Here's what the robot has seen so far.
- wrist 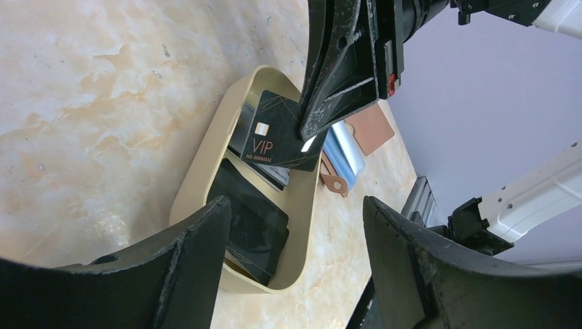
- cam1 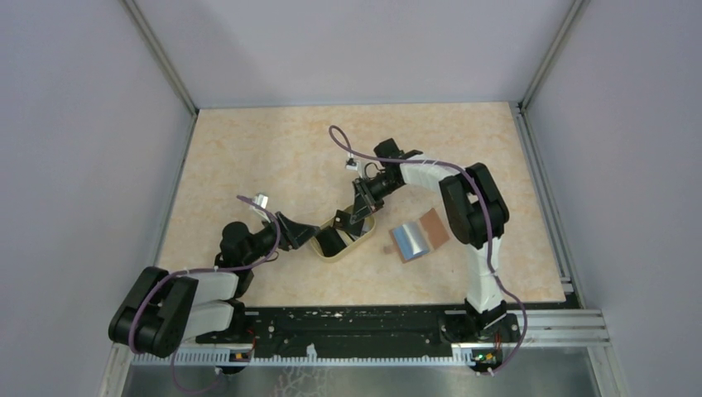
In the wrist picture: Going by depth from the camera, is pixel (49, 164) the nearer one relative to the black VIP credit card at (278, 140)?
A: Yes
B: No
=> A: Yes
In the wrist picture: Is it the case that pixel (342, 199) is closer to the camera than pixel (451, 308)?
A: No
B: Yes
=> A: No
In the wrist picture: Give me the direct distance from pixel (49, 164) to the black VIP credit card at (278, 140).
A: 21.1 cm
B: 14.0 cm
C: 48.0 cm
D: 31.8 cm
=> B: 14.0 cm
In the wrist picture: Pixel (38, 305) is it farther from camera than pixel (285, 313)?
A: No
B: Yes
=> A: No
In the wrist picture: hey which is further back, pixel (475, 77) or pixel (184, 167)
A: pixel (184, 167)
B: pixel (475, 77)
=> B: pixel (475, 77)
